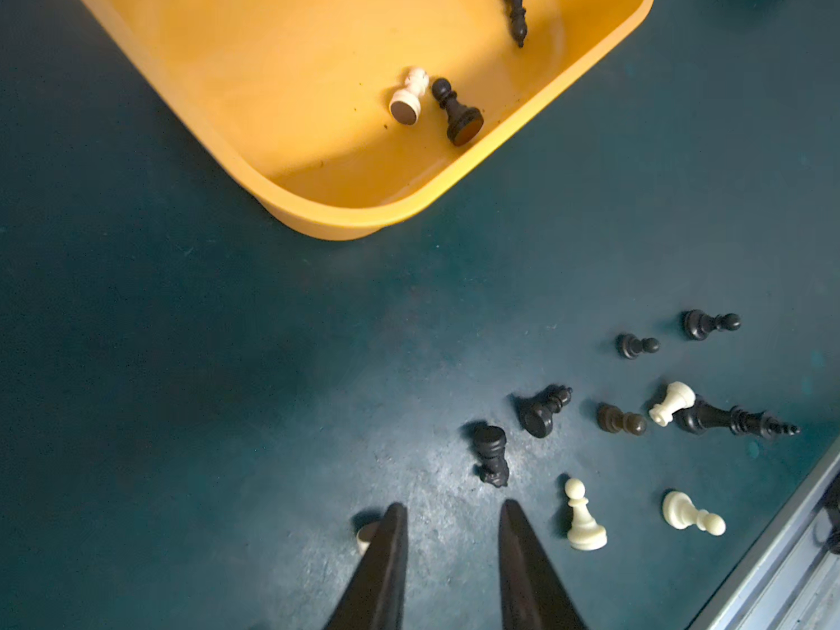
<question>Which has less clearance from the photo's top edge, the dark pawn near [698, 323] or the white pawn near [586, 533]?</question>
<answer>The dark pawn.</answer>
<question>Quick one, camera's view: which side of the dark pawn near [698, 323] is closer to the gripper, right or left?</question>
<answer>Left.</answer>
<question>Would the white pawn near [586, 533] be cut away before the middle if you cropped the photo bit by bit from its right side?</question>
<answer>Yes.</answer>
